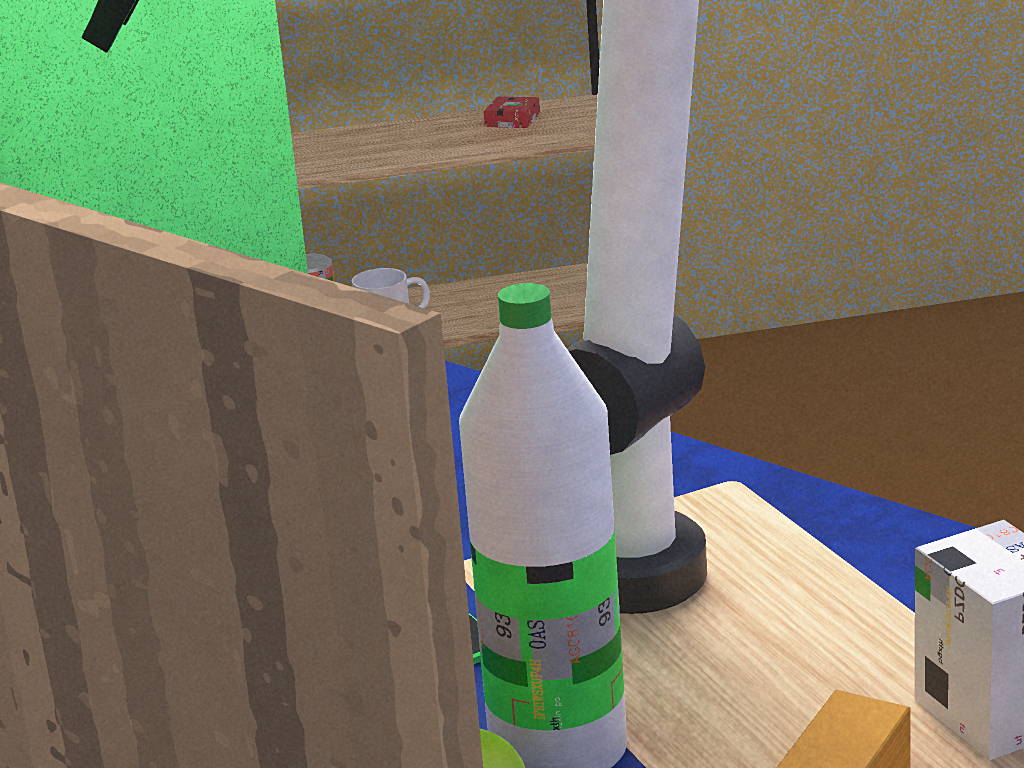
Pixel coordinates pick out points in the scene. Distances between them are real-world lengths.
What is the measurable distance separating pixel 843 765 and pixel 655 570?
0.278 metres

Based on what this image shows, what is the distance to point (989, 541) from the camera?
4.476ft

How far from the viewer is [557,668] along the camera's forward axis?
1322mm

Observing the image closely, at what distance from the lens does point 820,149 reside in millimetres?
3876

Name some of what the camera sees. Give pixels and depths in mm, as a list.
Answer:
- box (973, 635): 1327 mm

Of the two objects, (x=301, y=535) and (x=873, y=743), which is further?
(x=873, y=743)

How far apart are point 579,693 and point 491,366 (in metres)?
0.213

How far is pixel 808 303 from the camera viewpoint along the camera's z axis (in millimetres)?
3996

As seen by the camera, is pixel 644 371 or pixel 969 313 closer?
pixel 644 371

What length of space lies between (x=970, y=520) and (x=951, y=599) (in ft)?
6.605

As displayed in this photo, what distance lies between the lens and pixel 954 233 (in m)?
3.994

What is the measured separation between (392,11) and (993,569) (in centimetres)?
245.8

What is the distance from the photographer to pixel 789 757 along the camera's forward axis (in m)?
1.285

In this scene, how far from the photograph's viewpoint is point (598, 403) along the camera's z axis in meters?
1.288

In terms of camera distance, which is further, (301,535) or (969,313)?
(969,313)

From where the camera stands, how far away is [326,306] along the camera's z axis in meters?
0.746

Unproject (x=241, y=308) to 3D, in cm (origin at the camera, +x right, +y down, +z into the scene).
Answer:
(-9.5, -2.7, 77.4)

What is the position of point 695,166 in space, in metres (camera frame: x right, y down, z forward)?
(0.321, -0.381, 3.844)
